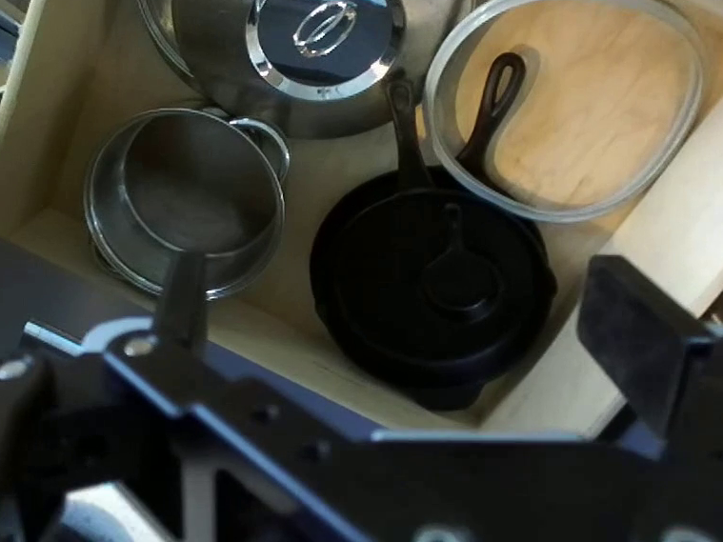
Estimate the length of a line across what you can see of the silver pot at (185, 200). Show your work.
Real size ≈ 21.8 cm
Edges: (105, 145), (263, 268)
Size in the image = √((263 - 105)² + (268 - 145)²) = 200 px
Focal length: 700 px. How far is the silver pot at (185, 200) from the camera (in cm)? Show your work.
Distance from the camera = focal length · real size / size in the image = 700 · 21.8 / 200 = 76.3 cm
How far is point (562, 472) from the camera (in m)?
0.090
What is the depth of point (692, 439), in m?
0.087
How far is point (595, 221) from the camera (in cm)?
74.1
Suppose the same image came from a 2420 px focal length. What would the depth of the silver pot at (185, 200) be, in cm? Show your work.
Distance from the camera = focal length · real size / size in the image = 2420 · 21.8 / 200 = 263.8 cm
